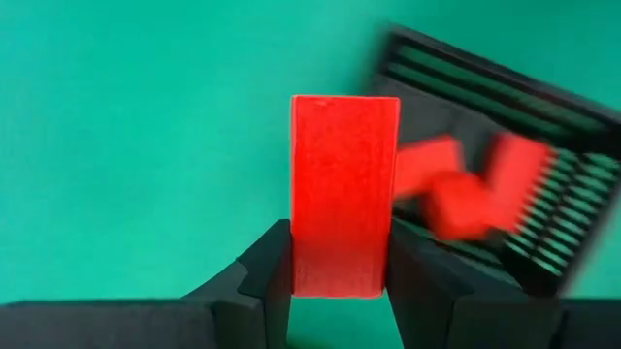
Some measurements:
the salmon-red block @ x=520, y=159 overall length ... 6.2 cm
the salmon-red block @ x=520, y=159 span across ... 3.3 cm
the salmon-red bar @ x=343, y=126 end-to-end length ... 5.9 cm
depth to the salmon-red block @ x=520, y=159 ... 20.5 cm
